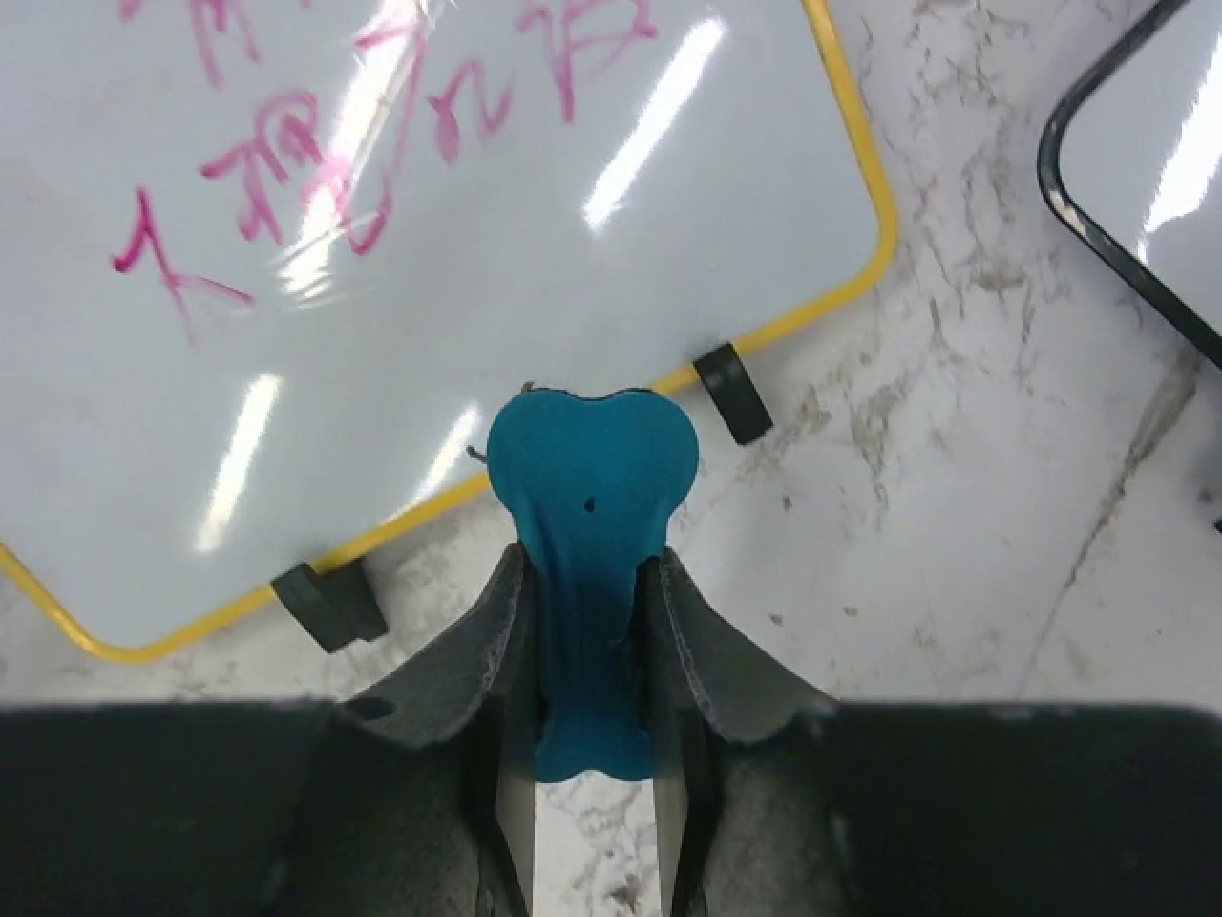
Operator: Width of the black clip @ column 333, row 602 please. Use a full sentence.
Robot: The estimated width of the black clip @ column 333, row 602 is 27 millimeters.
Operator: which one closer to camera, the pink writing @ column 146, row 234 or the black clip @ column 333, row 602? Use a full sentence.
Robot: Of the pink writing @ column 146, row 234 and the black clip @ column 333, row 602, the camera is closer to the pink writing.
Operator: What is the distance between the black clip @ column 333, row 602 and the pink writing @ column 146, row 234, measured point to point? Use a full sentence.
Robot: In the real scene, the black clip @ column 333, row 602 and the pink writing @ column 146, row 234 are separated by 119 millimeters, point to point.
